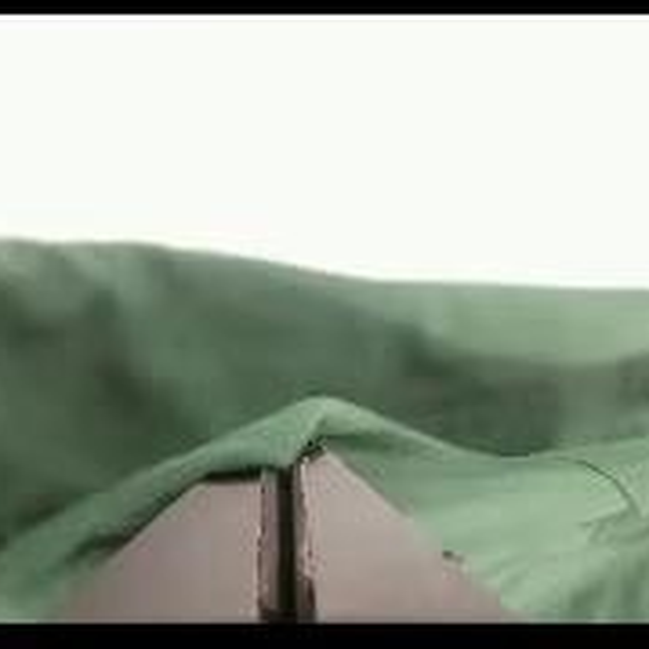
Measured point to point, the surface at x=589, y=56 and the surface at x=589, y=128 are 26 millimeters apart.
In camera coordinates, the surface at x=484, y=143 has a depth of 294 millimeters.
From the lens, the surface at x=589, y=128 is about 331 millimeters away.
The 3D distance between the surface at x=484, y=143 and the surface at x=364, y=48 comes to 62 millimeters.
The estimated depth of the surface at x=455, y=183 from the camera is 288 millimeters.
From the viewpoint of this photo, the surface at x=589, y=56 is 322 millimeters away.
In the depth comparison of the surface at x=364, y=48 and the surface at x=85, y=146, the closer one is the surface at x=85, y=146.
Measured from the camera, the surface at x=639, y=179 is 360 millimeters away.
